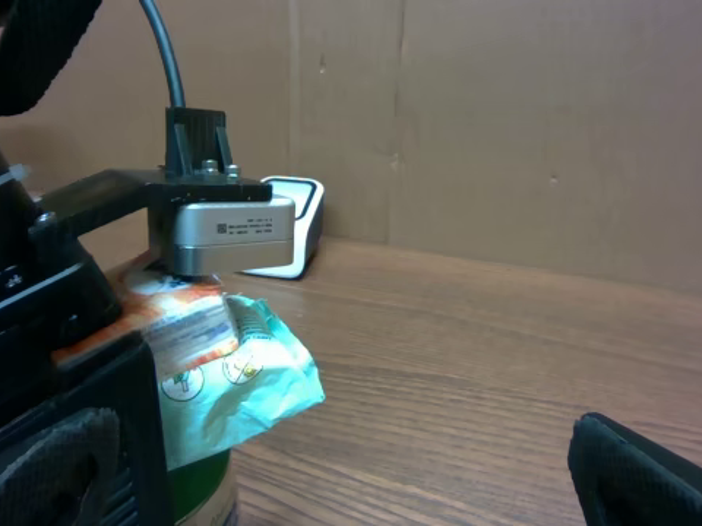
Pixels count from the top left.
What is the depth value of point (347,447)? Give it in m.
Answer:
0.335 m
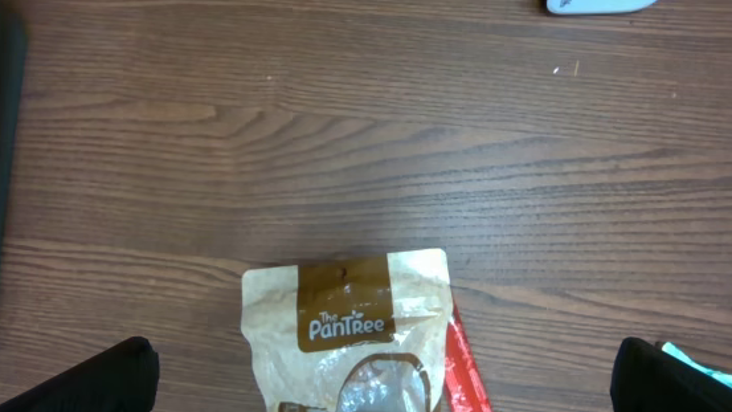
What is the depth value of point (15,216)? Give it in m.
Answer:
0.356 m
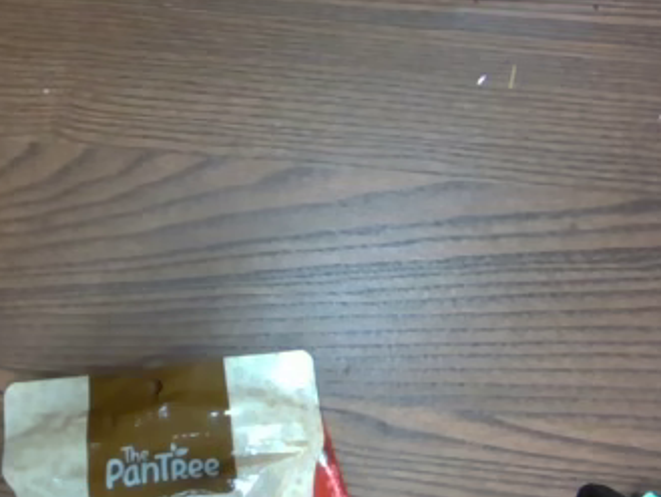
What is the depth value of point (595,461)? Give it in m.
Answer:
0.350 m
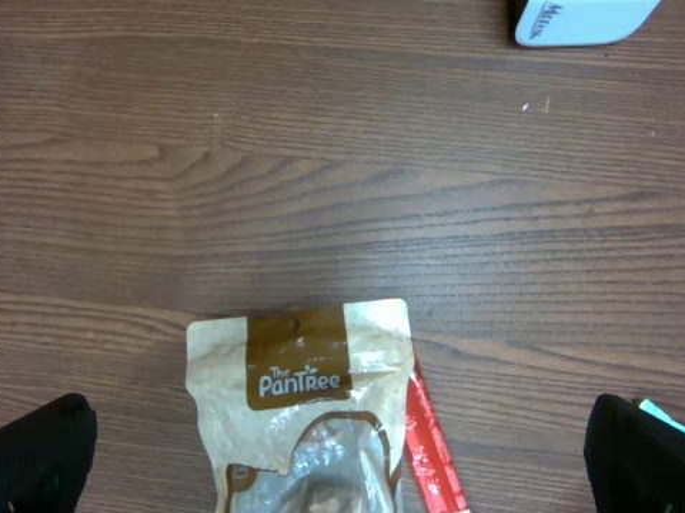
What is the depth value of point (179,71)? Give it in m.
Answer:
0.356 m
